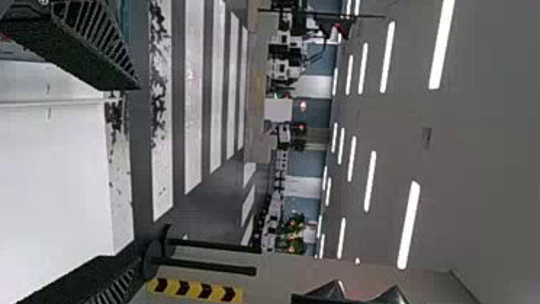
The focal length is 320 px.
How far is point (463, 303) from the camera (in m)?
2.519
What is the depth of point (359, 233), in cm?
690.6
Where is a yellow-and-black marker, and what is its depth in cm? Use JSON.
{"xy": [193, 290], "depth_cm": 253.9}
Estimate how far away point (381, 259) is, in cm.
520.1
